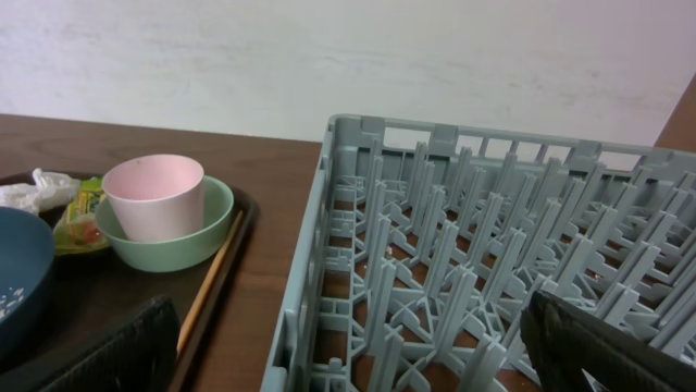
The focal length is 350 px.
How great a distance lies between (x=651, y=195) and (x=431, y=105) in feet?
1.07

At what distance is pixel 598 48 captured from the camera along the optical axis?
53.0cm

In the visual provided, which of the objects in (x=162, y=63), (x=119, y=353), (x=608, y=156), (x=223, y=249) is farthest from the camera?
(x=162, y=63)

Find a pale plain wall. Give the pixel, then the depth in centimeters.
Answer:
(326,53), 54.3 centimeters

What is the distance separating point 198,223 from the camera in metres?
0.31

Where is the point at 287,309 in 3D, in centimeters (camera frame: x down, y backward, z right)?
(5.7, -17.4, -2.8)

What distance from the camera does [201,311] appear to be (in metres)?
0.28

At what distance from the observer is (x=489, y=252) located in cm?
36.4

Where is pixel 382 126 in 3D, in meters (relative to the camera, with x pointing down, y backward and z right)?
(-0.087, -0.455, 0.048)

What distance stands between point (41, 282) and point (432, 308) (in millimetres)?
287

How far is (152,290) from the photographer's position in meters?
0.30

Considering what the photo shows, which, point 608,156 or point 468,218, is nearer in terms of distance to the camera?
point 468,218

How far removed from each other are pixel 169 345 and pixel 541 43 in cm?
61.6

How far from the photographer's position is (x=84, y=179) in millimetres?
425

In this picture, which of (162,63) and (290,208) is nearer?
(290,208)

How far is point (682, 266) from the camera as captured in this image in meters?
0.37

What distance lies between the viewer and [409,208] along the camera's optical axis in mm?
445

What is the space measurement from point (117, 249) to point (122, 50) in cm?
40.3
